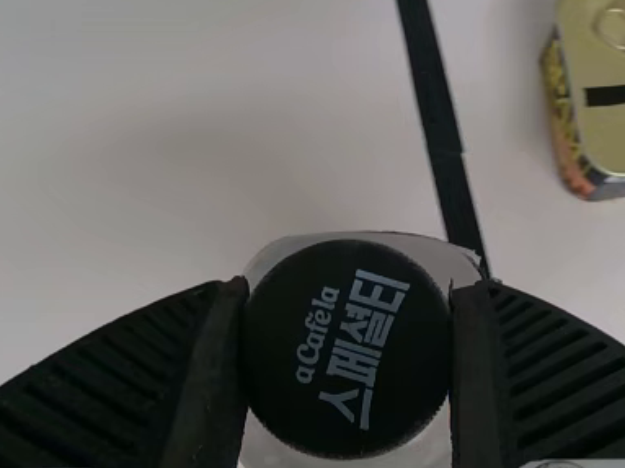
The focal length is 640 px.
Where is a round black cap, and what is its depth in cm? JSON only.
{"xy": [346, 322], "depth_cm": 10.6}
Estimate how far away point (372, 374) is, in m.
0.105
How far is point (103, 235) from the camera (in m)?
0.332
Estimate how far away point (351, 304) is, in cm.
10.7
